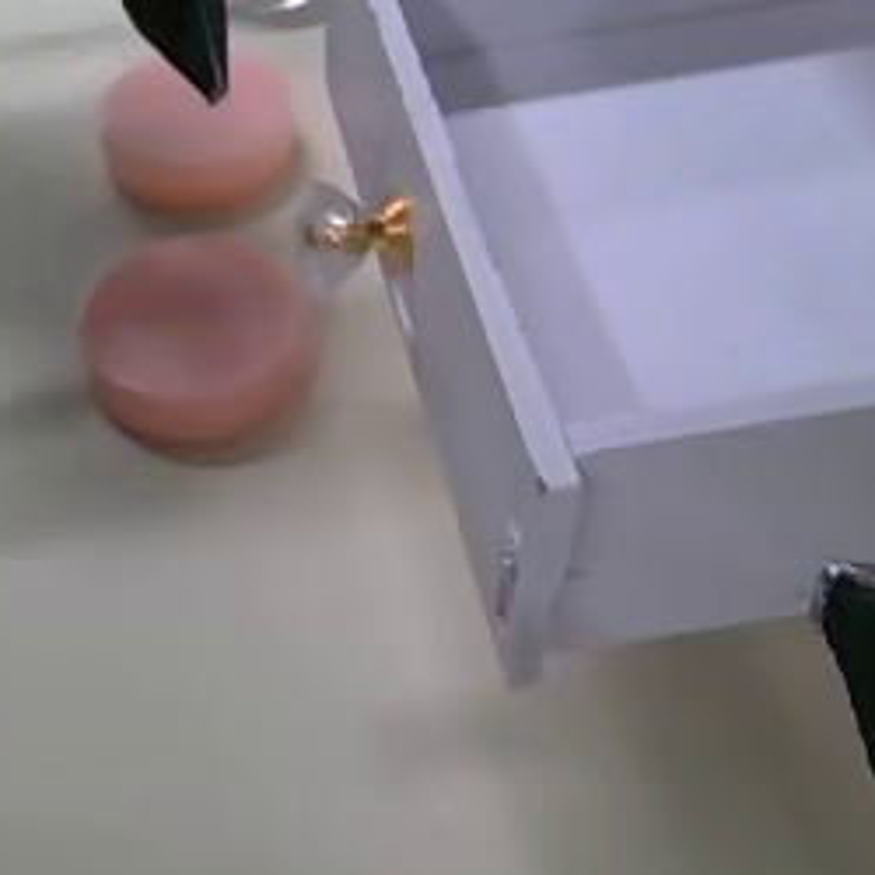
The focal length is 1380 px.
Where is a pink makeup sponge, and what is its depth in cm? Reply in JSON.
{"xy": [183, 155], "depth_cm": 36.0}
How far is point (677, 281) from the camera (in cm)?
23.1
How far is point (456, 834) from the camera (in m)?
0.25
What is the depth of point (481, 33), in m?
0.27
